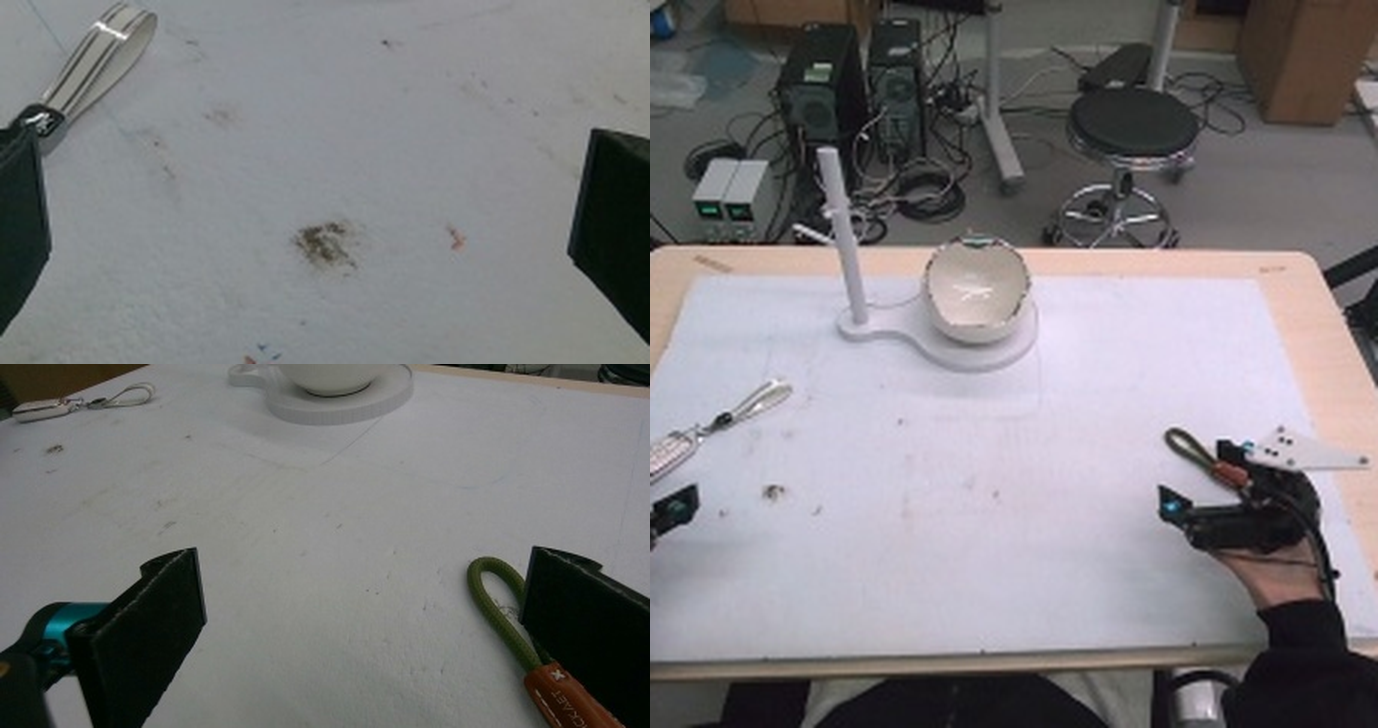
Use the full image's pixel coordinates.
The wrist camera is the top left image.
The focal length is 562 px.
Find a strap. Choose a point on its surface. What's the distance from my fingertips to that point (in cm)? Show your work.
Where the fingertips would meet: pixel (301, 155), depth ≈ 11.4 cm
Strap: pixel (99, 55), depth ≈ 23.2 cm
Ahead = object depth − fingertip depth = 23.2 − 11.4 = 11.8 cm
Right of the fingertips ≈ -7.3 cm
Down from the fingertips ≈ -3.4 cm
Total distance = √(ahead² + right² + down²) = √(11.8² + (-7.3)² + (-3.4)²) = 14.3 cm
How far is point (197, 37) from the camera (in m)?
0.29
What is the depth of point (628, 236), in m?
0.08
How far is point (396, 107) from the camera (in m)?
0.28
